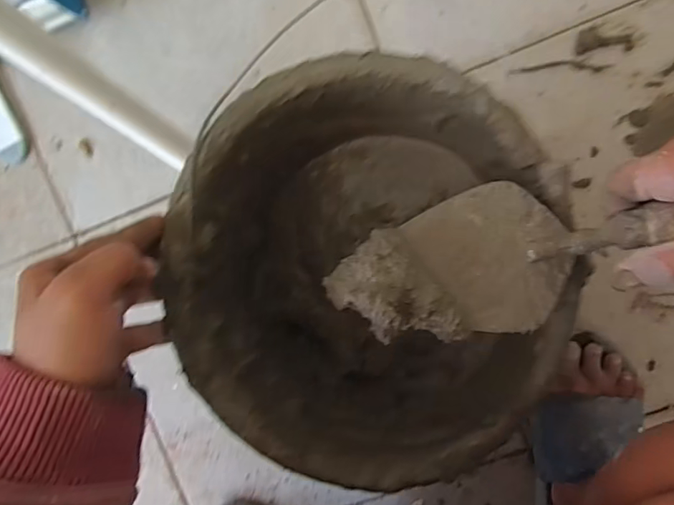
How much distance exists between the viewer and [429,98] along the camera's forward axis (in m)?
0.337

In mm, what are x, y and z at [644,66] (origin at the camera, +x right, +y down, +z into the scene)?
(307, -184, 455)

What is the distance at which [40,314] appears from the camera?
9.53 inches

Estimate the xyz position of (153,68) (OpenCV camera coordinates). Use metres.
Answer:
(-0.189, -0.194, 0.558)

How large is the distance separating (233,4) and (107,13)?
13.7 centimetres

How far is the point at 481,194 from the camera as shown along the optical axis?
0.291 meters

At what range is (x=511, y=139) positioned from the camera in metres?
0.320

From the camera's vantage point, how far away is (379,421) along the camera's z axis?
37.1cm

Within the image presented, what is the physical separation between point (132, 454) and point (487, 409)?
0.229m

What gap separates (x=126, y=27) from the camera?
0.563 metres

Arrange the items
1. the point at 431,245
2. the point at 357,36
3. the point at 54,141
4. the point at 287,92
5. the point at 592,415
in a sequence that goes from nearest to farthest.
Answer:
the point at 431,245, the point at 287,92, the point at 592,415, the point at 357,36, the point at 54,141

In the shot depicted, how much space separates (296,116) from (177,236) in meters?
0.115

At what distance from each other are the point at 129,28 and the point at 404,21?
0.963 feet

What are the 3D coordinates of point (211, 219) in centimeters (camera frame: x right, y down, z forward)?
(-7.9, -2.1, 33.4)

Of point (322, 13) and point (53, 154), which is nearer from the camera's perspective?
point (322, 13)

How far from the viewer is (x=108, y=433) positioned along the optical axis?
0.248 m

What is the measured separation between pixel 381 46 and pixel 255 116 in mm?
249

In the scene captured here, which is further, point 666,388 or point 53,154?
point 53,154

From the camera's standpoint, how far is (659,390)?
18.25 inches

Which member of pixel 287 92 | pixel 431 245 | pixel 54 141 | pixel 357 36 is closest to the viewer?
pixel 431 245

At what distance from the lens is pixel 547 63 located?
0.477m

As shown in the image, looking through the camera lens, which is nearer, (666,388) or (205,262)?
(205,262)

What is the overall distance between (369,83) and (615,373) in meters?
0.367
